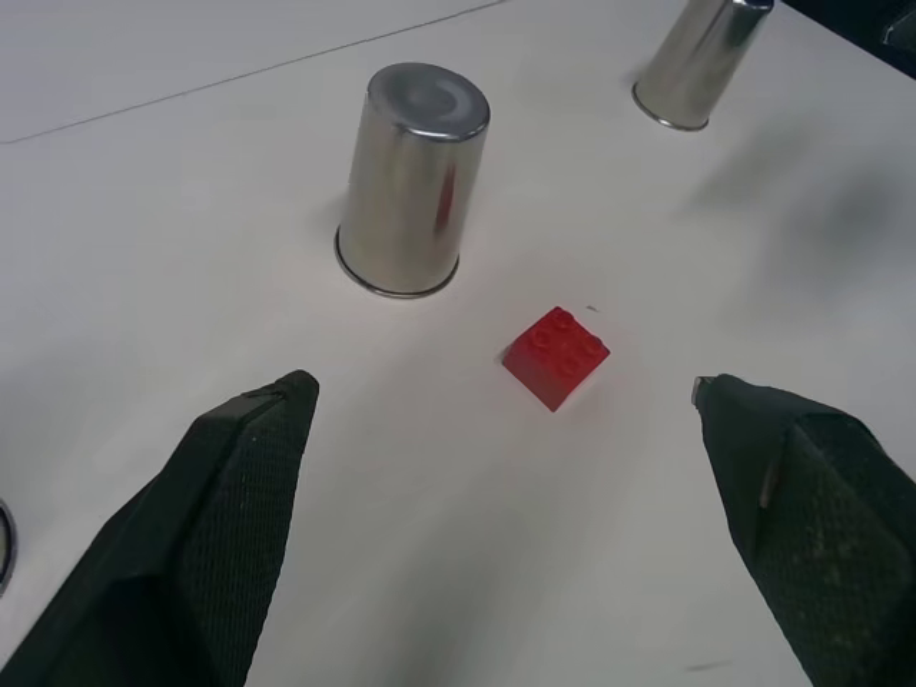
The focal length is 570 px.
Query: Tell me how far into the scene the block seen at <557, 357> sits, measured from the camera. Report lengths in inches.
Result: ~9.1 in.
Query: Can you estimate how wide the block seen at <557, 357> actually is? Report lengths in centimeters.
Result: ~3.6 cm.
